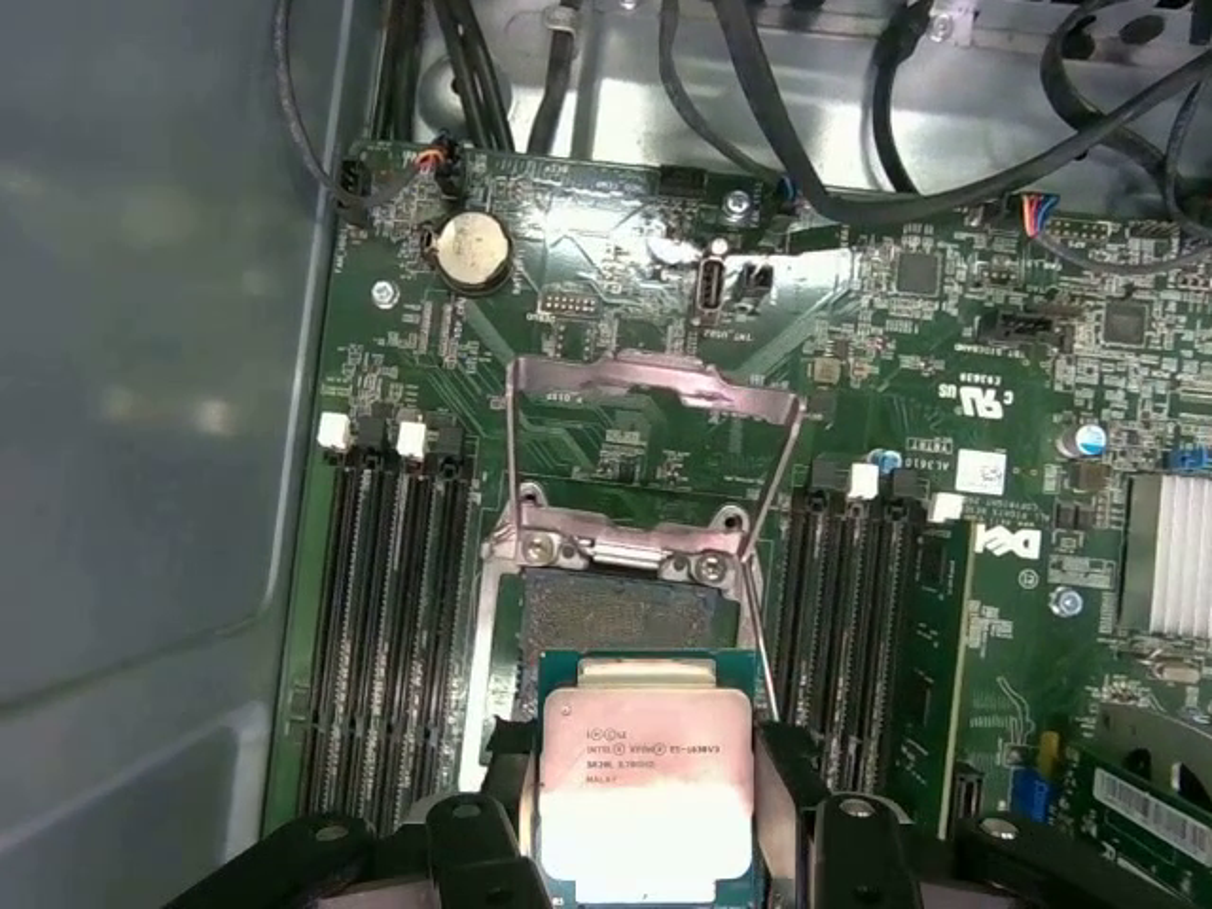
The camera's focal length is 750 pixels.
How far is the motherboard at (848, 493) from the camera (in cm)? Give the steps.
Real size ~ 23.7 cm
Edge pixels: (306, 486), (1198, 498)
Size in the image = sqrt((1198 - 306)**2 + (498 - 486)**2) = 892 px
Depth = focal length * real size / size in the image = 750 * 23.7 / 892 = 19.9 cm
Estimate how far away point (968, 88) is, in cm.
22.2
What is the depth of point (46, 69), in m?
0.105
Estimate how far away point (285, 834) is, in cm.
10.3
